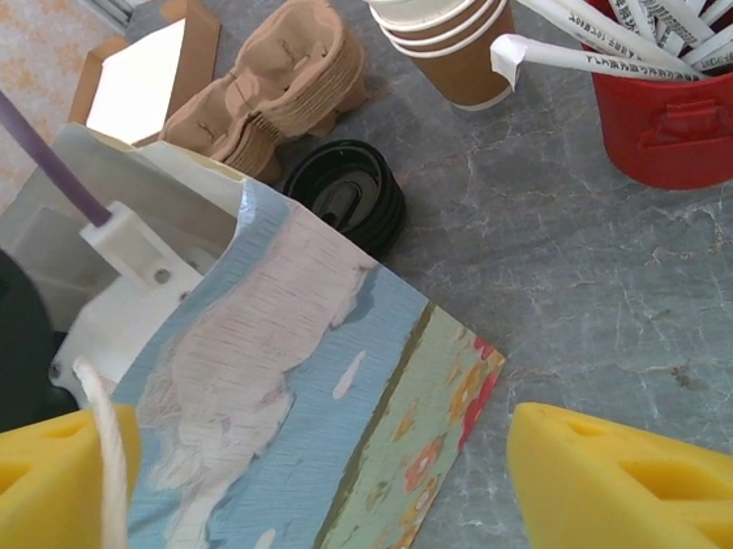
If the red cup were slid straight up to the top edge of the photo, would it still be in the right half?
yes
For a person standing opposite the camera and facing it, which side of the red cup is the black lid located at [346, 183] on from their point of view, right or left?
right
